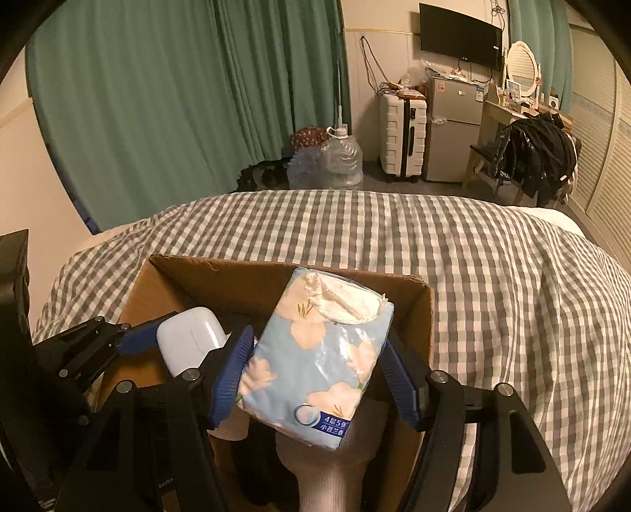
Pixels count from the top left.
the grey checked bedspread at pixel (492, 283) observed depth: 21 centimetres
the spot at (387, 462) or the blue flowered tissue pack in front: the blue flowered tissue pack
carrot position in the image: carrot not visible
depth to the white suitcase: 138 centimetres
the spot at (401, 242) camera range: 27 centimetres
true distance the spot at (260, 308) to the small fridge at pixel (454, 126): 175 centimetres
